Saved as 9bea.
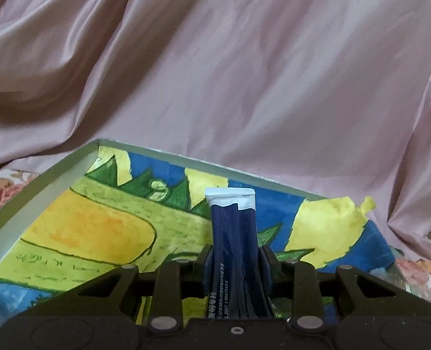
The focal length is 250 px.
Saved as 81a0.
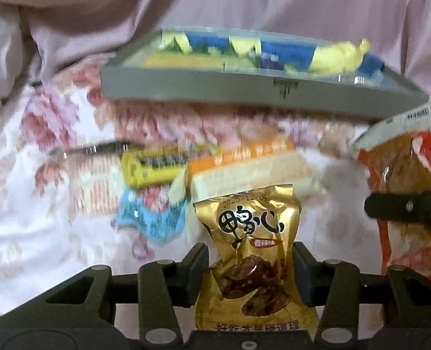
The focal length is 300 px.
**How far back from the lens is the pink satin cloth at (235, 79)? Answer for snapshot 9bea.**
35.8 cm

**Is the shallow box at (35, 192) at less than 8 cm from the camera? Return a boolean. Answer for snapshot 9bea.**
false

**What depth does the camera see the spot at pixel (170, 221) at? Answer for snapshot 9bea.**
23.8 cm

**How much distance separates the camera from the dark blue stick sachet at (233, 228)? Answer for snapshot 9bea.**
14.5 cm

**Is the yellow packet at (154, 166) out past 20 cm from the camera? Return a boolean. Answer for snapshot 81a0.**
true

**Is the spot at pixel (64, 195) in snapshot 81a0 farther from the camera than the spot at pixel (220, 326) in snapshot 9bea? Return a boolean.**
true

